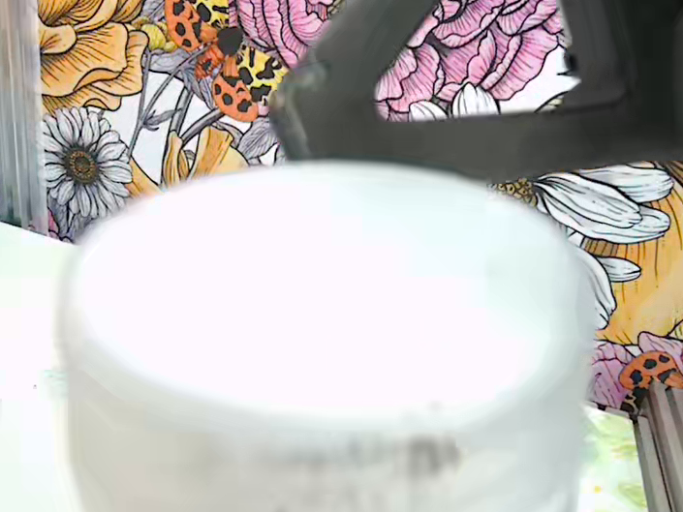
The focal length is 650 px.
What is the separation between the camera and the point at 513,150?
0.102 metres

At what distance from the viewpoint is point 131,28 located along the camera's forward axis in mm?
688

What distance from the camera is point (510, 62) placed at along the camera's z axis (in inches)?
23.50

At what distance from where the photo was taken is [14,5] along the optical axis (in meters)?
0.700

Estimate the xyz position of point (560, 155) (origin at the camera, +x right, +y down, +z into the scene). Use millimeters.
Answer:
(35, -15, 106)

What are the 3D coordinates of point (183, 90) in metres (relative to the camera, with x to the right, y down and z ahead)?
(-0.164, -0.158, 0.693)

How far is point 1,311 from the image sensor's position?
0.580m

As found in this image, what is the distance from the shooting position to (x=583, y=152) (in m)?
0.108

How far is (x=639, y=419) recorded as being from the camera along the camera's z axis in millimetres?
613

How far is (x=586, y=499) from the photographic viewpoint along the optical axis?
483 mm

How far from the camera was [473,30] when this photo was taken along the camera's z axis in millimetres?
597
